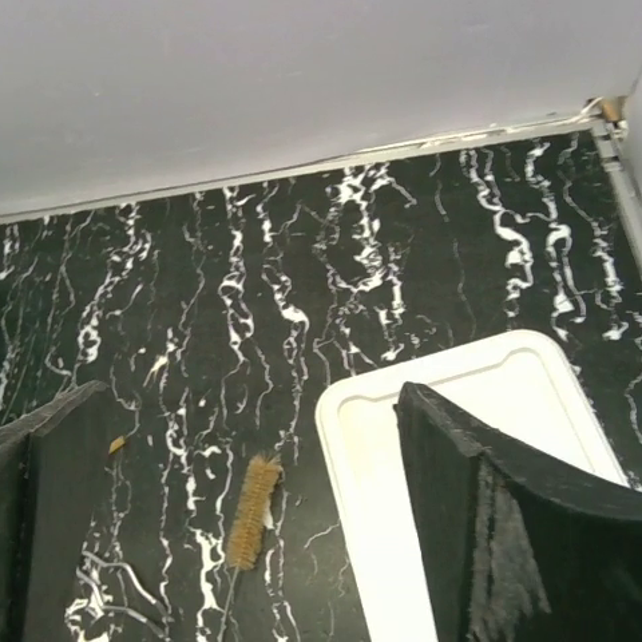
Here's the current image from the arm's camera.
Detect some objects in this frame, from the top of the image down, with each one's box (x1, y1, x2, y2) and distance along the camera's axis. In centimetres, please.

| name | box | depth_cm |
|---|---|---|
| white plastic tray | [316, 330, 626, 642] | 47.8 |
| brown bristle brush | [217, 455, 282, 642] | 48.3 |

